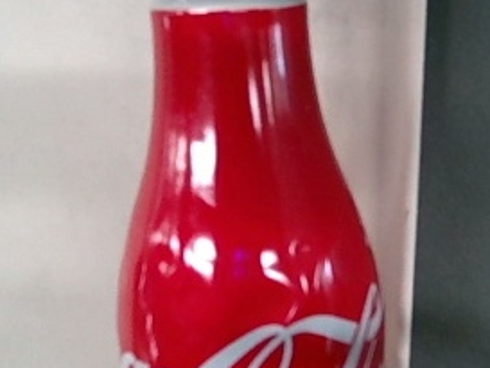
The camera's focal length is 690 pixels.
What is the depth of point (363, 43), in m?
0.17
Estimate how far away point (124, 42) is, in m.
0.18
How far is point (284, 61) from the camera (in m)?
0.11
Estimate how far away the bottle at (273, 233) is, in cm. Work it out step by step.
Real span ~ 4.1 cm
Opposite edges: (130, 233), (363, 233)
Span in the image = 363 - 130 = 233 px
Depth = focal length * real span / span in the image = 690 * 4.1 / 233 = 12.1 cm
